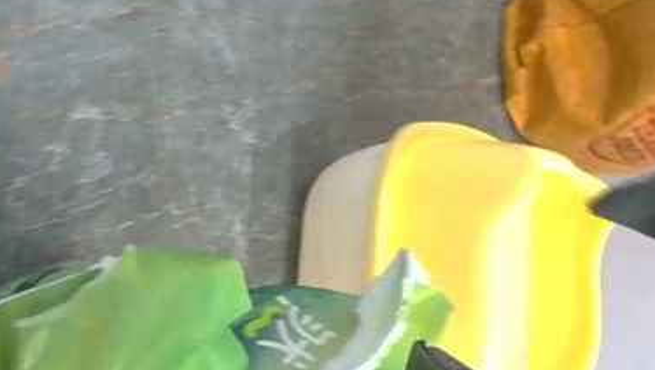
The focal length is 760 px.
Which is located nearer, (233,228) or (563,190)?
(233,228)

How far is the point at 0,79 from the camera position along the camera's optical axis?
1.140 ft

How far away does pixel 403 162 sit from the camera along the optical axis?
0.49 m

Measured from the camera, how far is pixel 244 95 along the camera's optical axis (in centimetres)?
49.7

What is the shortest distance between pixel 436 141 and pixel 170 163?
0.590ft

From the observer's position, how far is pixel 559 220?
635 mm

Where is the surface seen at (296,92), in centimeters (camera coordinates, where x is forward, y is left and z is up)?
(54.5, 2.4, 6.5)

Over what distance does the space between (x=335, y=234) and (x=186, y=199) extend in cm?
10.7

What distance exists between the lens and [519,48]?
0.85 metres

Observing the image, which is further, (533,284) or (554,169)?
(533,284)

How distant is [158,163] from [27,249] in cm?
10.0

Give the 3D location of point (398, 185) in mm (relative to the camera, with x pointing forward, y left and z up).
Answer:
(486, -42, -1)

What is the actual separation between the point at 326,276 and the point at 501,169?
5.06 inches

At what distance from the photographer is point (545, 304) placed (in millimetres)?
679

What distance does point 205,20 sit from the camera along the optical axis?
1.540ft

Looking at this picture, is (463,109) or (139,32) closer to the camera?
(139,32)

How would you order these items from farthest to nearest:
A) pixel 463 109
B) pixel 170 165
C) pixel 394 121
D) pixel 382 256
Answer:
pixel 463 109 → pixel 394 121 → pixel 382 256 → pixel 170 165

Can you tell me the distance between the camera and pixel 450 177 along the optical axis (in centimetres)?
48.8

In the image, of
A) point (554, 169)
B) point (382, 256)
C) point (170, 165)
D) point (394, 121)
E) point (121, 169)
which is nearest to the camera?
point (121, 169)

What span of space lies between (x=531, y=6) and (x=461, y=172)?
44.0cm

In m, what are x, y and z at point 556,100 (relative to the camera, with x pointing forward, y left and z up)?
(0.854, -0.239, 0.087)

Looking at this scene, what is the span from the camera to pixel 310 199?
1.760 feet

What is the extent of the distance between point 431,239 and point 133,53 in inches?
8.21
